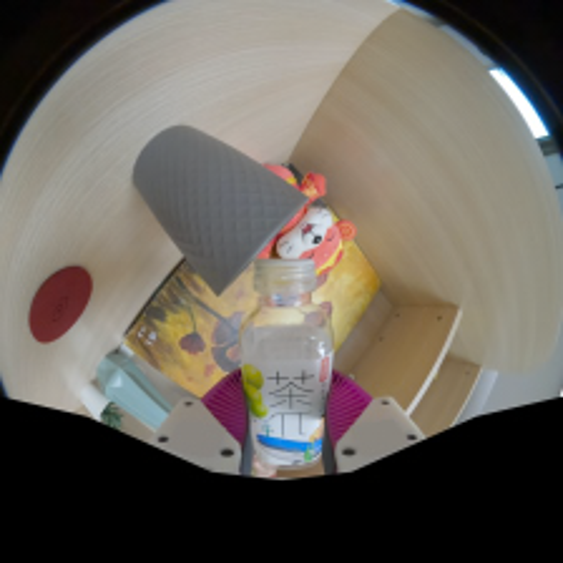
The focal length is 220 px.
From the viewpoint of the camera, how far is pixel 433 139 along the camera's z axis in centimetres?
18.4

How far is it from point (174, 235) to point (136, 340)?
0.330 metres

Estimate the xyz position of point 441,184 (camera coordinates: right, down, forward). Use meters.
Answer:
(0.231, -0.139, 0.231)

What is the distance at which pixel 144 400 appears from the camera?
293 millimetres

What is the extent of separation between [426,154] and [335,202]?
0.255 m

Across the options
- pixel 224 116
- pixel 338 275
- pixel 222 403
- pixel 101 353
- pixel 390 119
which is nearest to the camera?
pixel 222 403

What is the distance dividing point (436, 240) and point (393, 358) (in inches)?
11.99

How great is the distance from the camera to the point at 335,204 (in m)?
0.461

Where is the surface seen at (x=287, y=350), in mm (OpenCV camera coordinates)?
(3, 35, 106)

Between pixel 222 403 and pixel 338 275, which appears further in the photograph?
pixel 338 275

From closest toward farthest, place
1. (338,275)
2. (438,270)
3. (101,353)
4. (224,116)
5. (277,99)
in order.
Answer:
(224,116) → (277,99) → (101,353) → (438,270) → (338,275)

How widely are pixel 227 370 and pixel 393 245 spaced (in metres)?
0.431

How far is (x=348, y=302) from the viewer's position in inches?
20.48

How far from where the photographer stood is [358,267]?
52.7 cm

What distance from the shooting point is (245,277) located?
410mm

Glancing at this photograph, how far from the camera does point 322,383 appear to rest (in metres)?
0.108

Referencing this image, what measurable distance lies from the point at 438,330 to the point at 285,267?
1.537 ft

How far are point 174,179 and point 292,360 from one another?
116 millimetres

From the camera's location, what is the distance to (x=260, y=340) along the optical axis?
0.358 feet

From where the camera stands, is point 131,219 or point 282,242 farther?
point 282,242

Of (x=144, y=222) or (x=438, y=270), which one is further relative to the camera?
(x=438, y=270)

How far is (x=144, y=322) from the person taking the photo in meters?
0.339

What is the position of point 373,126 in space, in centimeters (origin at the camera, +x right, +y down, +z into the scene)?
(13.2, -22.4, 23.9)
